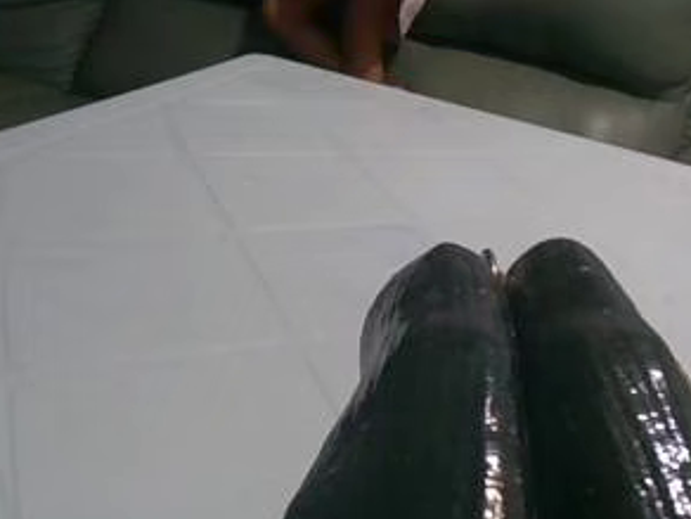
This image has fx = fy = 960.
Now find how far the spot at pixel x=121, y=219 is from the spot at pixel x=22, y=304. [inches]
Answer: 4.1
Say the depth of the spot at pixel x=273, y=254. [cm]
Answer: 48.0
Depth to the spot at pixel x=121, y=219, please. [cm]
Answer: 48.7
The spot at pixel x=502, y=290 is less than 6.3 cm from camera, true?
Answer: No.
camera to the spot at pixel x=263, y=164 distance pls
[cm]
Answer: 60.0
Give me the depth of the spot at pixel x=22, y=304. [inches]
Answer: 15.5
